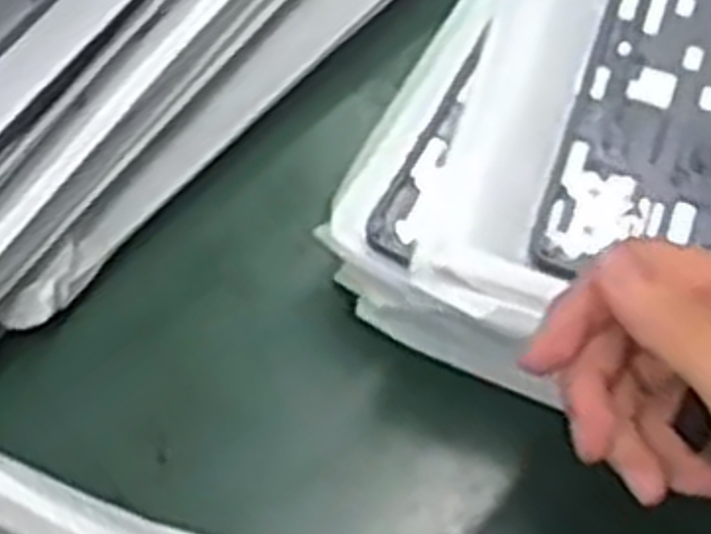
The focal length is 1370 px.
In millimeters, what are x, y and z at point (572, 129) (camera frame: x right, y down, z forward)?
(74, -48, 471)

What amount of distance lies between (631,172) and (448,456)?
12.5cm

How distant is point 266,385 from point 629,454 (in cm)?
16.8

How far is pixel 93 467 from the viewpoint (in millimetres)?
508

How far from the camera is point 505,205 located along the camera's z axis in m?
0.462

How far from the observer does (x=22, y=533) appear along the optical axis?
1.384 ft

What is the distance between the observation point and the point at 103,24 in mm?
464

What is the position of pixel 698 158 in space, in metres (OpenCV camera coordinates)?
(0.116, -0.037, 0.471)

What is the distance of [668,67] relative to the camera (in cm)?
48.5

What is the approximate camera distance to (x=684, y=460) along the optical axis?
1.367ft

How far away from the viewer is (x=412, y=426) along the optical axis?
51.6cm

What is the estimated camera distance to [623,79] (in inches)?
18.96

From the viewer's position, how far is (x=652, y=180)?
47.0 cm

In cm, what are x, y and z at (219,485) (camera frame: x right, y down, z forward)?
(-5.0, 8.0, 50.5)

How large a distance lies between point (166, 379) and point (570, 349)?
0.647 ft
